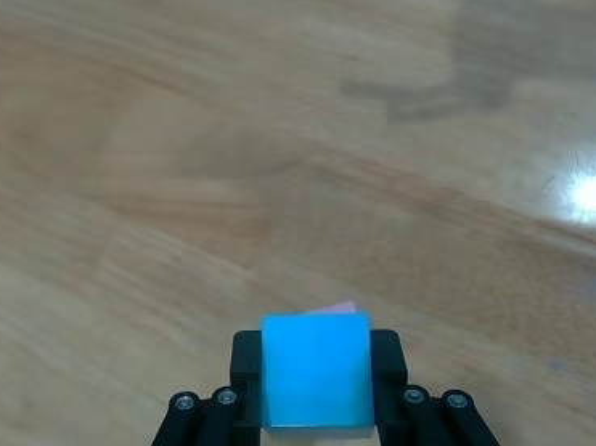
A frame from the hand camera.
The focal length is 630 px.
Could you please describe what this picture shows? A black gripper is holding a bright blue block above a wood-patterned surface, with a small pinkish object partly hidden behind the block.
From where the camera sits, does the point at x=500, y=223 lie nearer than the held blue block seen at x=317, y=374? nope
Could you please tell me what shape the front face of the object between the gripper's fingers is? Roughly square
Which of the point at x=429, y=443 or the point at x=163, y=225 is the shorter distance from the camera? the point at x=429, y=443
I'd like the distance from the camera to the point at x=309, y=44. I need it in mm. 349 millimeters
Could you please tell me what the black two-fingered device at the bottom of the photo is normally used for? It is normally used for grasping and holding objects.
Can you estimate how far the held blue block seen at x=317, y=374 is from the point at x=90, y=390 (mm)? 156 millimeters
